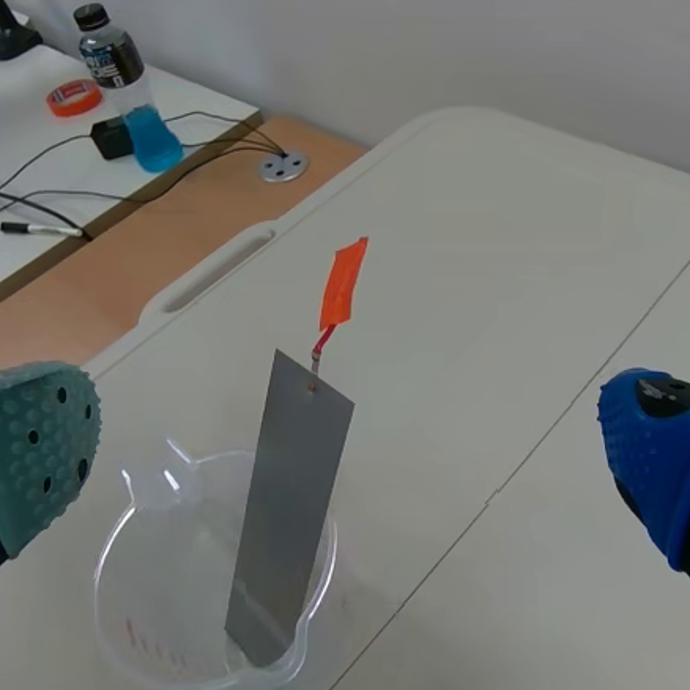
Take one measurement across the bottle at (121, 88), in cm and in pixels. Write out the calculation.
True size ≈ 6.3 cm
Opposite edges: (106, 96), (146, 77)
Size in pixels = √((146 - 106)² + (96 - 77)²) = 44 px
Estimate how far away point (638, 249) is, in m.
0.412
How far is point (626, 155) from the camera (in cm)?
47.0
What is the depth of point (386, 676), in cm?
27.5
